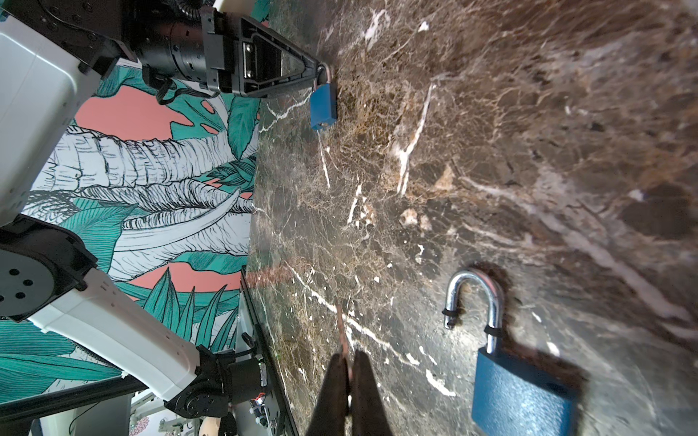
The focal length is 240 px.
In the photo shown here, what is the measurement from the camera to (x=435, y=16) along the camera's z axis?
6.28 inches

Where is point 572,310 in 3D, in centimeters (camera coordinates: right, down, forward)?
(9.4, 3.2, 10.1)

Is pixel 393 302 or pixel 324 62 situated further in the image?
pixel 324 62

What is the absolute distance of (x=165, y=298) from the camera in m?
0.628

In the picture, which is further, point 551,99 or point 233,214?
point 233,214

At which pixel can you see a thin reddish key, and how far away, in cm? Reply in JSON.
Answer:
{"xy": [341, 332], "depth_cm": 25.1}

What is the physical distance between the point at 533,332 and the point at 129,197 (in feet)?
2.267

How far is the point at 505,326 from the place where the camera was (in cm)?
12.3

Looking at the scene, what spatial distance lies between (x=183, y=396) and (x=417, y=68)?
0.474 metres

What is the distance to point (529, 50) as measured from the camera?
115 millimetres

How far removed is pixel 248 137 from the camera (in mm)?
602

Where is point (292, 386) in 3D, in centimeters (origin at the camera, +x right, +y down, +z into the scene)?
(-7.9, 22.2, 36.3)

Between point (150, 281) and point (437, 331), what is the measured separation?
0.698 m

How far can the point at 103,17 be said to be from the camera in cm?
22.3

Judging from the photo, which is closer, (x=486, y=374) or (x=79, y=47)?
(x=486, y=374)

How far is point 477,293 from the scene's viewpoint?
13.5 centimetres

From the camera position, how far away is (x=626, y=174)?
8.9cm

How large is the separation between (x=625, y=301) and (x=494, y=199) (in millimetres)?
60
